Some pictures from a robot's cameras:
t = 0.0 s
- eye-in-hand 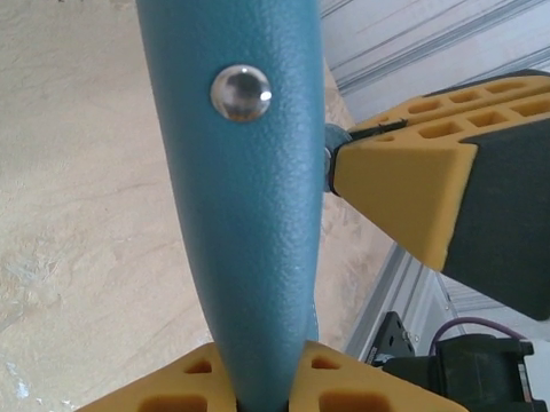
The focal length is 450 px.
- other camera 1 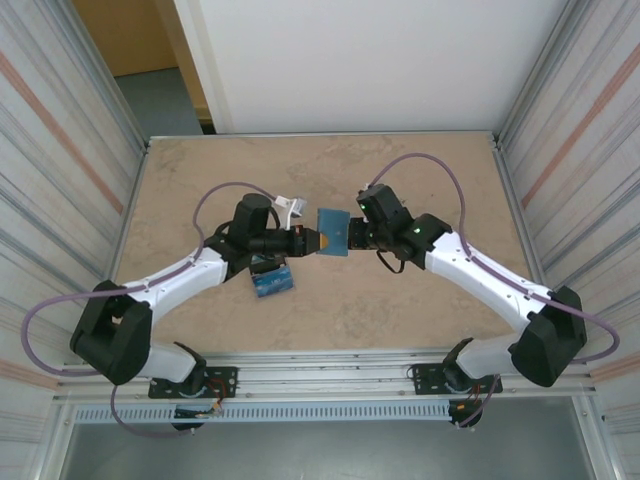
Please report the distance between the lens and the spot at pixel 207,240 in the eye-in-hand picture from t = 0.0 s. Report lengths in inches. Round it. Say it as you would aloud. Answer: Two inches.
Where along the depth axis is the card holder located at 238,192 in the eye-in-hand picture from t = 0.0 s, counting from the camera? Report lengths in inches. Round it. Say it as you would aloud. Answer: Two inches.
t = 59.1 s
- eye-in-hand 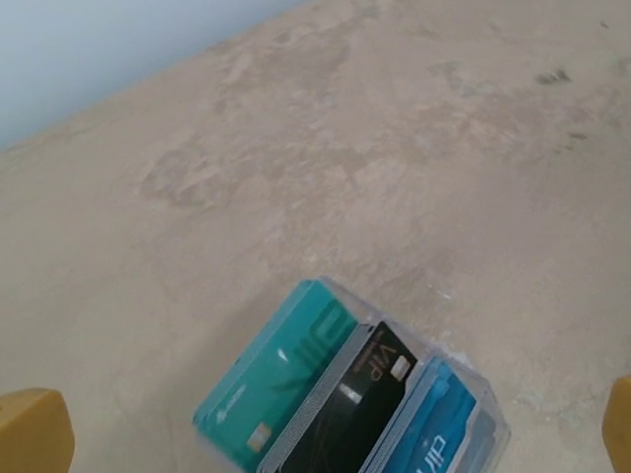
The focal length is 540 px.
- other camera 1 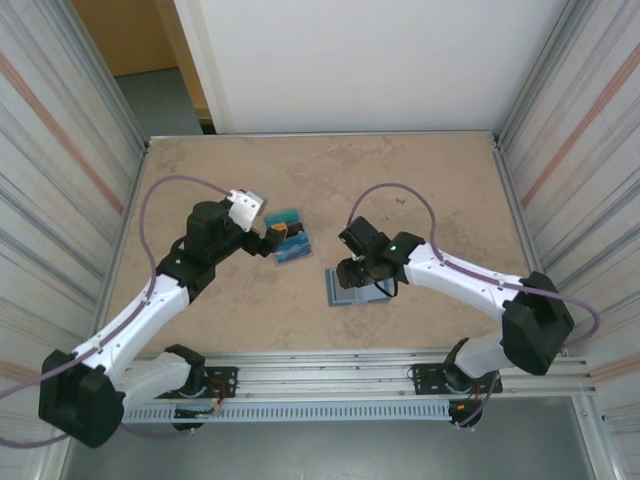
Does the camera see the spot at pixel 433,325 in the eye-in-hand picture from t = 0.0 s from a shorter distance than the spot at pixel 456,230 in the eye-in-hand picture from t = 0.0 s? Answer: No.
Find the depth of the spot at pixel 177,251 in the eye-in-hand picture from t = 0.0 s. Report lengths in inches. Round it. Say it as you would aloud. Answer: Twelve inches.
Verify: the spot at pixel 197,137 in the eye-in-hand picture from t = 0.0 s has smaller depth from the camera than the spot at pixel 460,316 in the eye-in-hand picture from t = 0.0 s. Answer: Yes.
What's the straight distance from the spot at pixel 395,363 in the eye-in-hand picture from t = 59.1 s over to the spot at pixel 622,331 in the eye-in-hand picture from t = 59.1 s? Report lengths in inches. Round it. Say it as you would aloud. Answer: Six inches.
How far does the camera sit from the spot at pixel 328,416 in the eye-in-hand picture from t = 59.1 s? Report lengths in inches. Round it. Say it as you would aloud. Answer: Ten inches.
